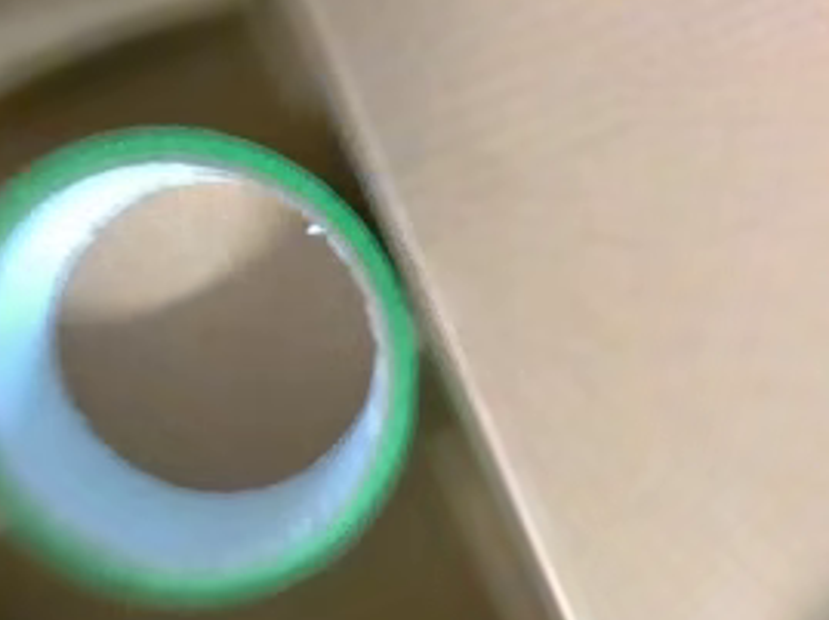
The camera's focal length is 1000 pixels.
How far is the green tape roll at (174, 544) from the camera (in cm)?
20.3
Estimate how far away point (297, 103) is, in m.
0.228
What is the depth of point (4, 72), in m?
0.223
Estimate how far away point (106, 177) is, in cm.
19.3
